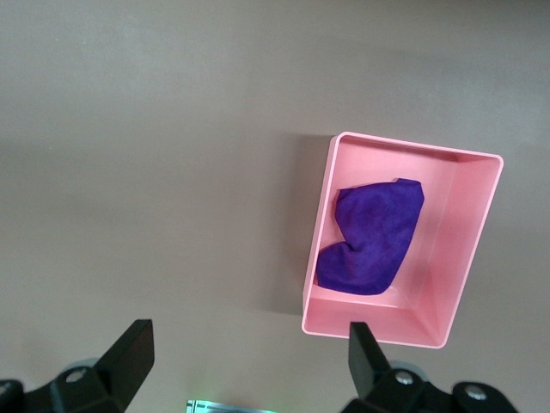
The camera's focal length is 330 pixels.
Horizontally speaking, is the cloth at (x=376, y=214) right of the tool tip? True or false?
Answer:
True.
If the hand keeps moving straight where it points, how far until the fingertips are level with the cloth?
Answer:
0.39 m.
